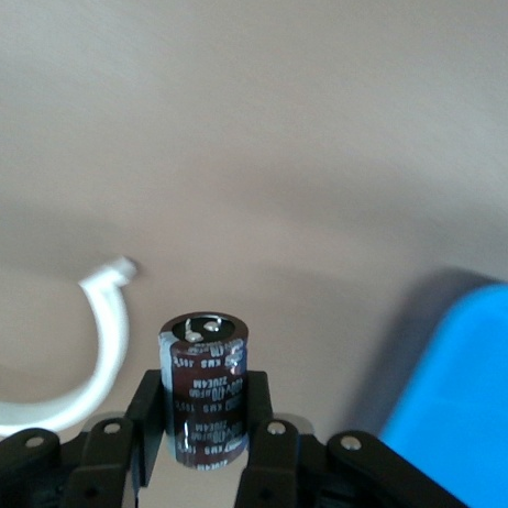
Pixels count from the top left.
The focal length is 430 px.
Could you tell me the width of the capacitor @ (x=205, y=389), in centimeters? 2.7 cm
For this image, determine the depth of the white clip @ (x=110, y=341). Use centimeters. 28.7 cm
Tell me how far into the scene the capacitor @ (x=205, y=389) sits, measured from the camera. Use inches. 5.4 in
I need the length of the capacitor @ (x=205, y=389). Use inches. 2.1 in
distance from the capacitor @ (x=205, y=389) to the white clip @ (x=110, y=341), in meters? 0.168 m
